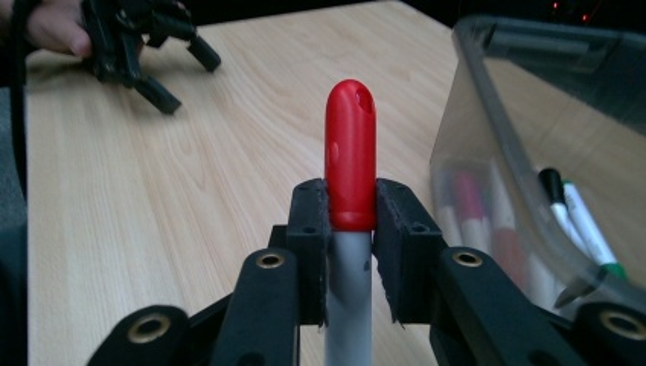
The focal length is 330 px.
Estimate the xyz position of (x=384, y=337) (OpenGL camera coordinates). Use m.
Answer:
(0.040, -0.099, -0.211)

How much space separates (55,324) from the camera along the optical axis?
0.20 meters

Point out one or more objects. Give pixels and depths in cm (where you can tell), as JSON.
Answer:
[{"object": "red cap", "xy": [349, 150], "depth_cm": 10.2}, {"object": "bin wall", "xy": [488, 138]}]

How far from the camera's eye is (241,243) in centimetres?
25.0

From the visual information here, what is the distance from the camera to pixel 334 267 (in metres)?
0.10

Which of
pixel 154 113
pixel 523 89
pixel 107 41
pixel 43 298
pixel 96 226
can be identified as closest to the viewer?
pixel 43 298

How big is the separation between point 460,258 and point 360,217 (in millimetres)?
33

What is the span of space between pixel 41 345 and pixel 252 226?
0.465 feet

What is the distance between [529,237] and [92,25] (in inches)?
15.15

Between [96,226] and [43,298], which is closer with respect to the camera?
[43,298]

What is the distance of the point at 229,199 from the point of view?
0.909 ft

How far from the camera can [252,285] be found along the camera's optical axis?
62 millimetres

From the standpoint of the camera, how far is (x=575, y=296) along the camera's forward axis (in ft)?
0.35

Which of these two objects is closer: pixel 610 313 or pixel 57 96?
pixel 610 313

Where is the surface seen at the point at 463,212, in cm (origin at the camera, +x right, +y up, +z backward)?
(10.7, -2.2, -25.0)

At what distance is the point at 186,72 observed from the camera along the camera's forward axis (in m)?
0.41

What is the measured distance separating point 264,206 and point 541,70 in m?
0.26

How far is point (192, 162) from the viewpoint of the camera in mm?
303
